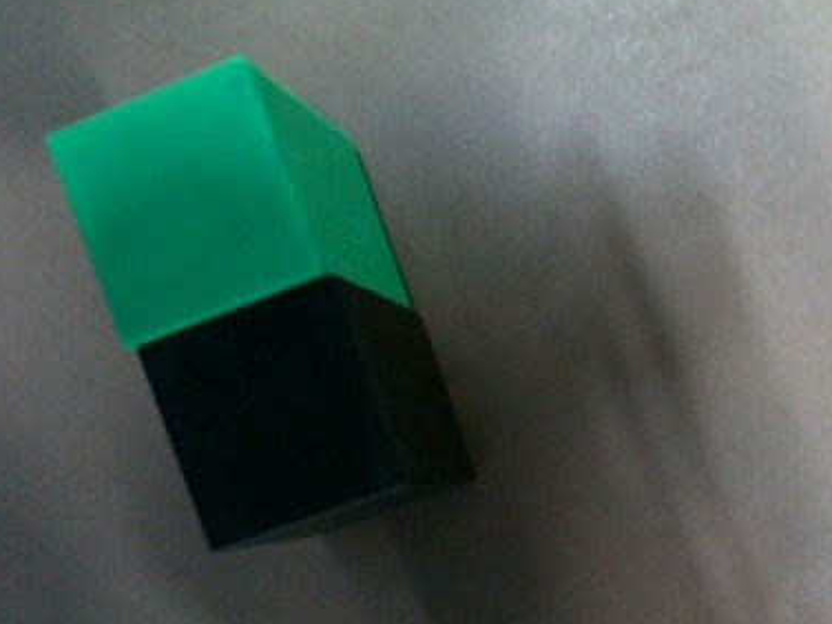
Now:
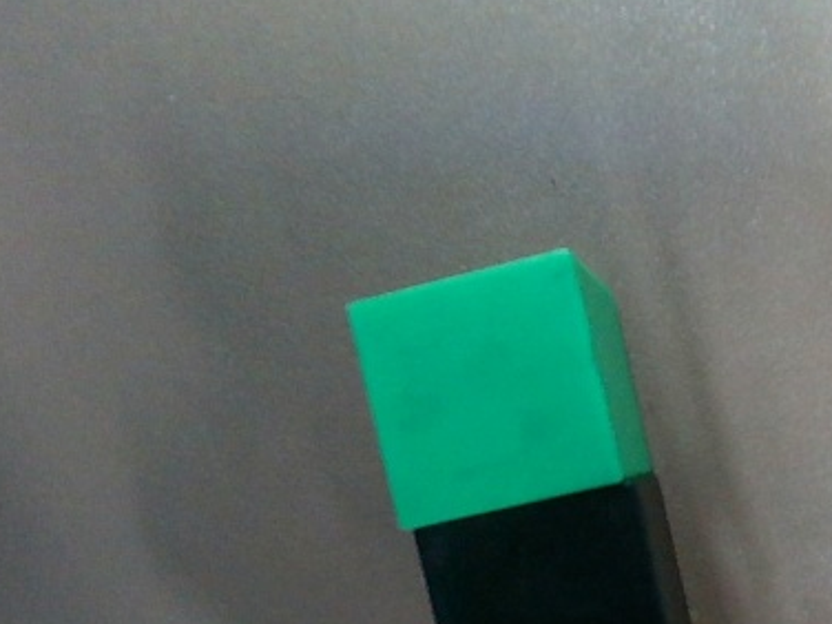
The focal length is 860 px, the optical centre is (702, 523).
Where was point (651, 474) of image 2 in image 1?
[402, 303]
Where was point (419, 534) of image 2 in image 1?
[143, 354]
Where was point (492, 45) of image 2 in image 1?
out of view
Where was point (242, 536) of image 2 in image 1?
[37, 418]
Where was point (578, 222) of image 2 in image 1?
[317, 75]
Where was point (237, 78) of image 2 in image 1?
out of view
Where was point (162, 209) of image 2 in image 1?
out of view
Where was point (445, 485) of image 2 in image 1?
[160, 300]
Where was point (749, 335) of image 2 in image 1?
[490, 164]
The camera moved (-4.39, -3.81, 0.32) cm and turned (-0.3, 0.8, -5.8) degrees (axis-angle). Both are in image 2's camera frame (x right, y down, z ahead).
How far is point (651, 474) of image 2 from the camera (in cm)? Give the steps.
Match in image 1: (402, 303)
Lens distortion: small
Corrected for the turn = (402, 303) rotated by (0.3, -0.8, 5.8) degrees = (412, 267)
Disparity in x = 412 − 651 = -239 px
Pixels from centre = 412 − 702 = -290 px
Depth = (focal length × move right − pixels from centre × move ahead) / disparity = (860 × (-4.39) − (-290) × 0.32) / (-239) = (-3775.4 − (-92.8)) / (-239) = -3682.6 / (-239) = 15.4 cm
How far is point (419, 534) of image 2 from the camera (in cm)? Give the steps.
Match in image 1: (143, 354)
Lens distortion: small
Corrected for the turn = (143, 354) rotated by (0.3, -0.8, 5.8) degrees = (146, 291)
Disparity in x = 146 − 419 = -273 px
Pixels from centre = 146 − 702 = -556 px
Depth = (focal length × move right − pixels from centre × move ahead) / disparity = (860 × (-4.39) − (-556) × 0.32) / (-273) = (-3775.4 − (-177.92)) / (-273) = -3597.48 / (-273) = 13.2 cm
